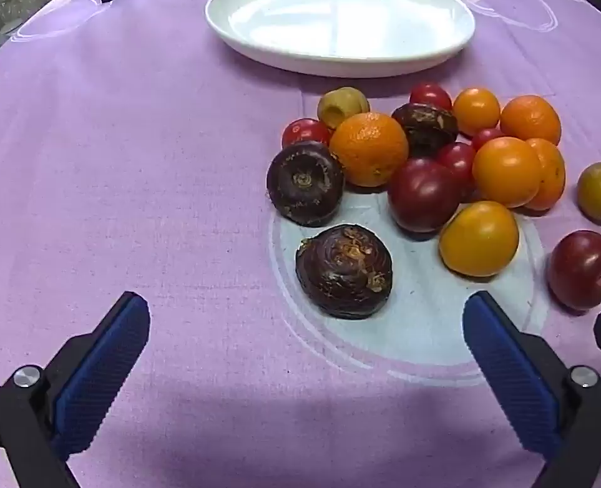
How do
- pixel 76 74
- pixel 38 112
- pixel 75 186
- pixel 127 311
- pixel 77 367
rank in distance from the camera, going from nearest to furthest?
pixel 77 367 < pixel 127 311 < pixel 75 186 < pixel 38 112 < pixel 76 74

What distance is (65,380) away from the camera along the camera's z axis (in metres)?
0.071

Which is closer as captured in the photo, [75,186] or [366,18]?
[75,186]

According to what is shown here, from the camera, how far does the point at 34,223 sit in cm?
21.0

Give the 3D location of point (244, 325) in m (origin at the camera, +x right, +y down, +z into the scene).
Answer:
(-0.026, 0.039, 0.178)

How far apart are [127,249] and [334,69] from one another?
18.1cm

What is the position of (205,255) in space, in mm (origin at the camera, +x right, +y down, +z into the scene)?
(-50, 7, 199)

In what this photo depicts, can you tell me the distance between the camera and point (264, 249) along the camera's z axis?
0.200 metres

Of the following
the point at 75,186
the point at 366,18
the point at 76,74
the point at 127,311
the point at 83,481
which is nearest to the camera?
the point at 127,311

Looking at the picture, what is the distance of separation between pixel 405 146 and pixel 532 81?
0.199 m

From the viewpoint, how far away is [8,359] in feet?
0.527

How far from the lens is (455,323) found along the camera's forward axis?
17.4 cm

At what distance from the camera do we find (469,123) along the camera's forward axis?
232 mm

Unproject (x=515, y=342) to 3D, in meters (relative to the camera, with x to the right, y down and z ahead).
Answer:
(0.054, 0.027, 0.084)

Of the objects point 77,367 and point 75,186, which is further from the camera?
point 75,186

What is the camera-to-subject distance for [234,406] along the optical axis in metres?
0.157

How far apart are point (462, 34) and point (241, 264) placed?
273 millimetres

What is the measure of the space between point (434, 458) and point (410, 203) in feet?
0.400

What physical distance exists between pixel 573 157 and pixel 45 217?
379mm

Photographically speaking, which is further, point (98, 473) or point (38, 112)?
point (38, 112)

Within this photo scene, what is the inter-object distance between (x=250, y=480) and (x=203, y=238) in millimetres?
126

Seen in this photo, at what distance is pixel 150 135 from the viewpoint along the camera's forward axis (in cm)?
25.0

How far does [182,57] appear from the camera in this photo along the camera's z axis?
0.305 m
